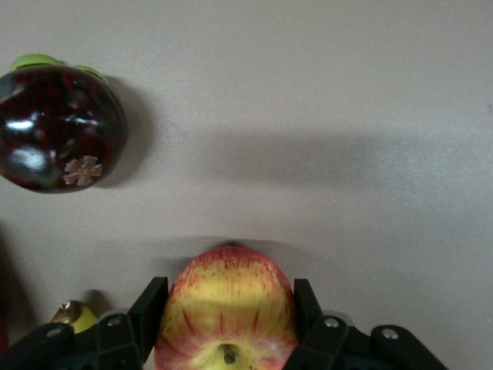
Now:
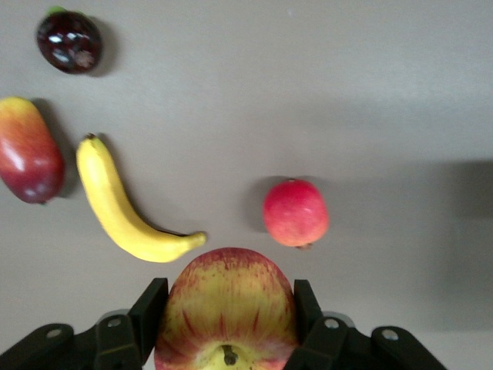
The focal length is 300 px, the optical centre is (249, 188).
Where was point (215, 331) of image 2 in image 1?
moved
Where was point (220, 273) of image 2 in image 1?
moved
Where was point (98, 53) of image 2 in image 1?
[117, 155]
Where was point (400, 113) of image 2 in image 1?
out of view
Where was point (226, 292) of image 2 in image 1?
moved
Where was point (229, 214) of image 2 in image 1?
out of view
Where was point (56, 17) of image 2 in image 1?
[31, 78]
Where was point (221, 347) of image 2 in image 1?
moved
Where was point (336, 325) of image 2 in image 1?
on the gripper
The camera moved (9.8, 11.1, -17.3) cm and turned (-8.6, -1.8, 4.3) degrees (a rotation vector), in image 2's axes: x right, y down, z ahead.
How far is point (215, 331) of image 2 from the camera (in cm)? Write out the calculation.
In image 1: it moved, so can't triangulate
Depth ≈ 12.0 cm
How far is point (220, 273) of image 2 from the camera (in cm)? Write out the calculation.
In image 1: it moved, so can't triangulate
Depth ≈ 13.5 cm
